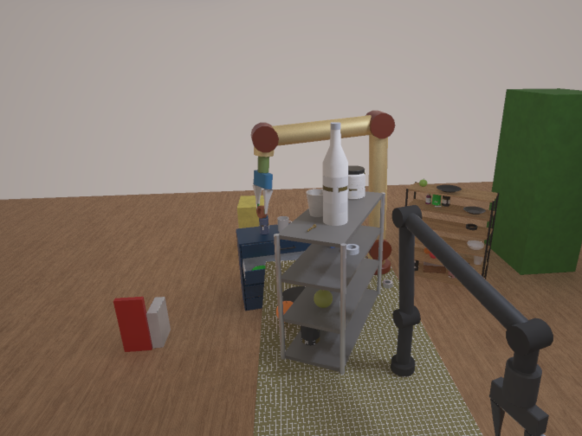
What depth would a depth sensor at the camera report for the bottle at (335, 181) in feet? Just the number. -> 3.8
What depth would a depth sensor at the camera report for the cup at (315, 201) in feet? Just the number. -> 4.2
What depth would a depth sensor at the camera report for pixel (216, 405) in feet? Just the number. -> 7.6
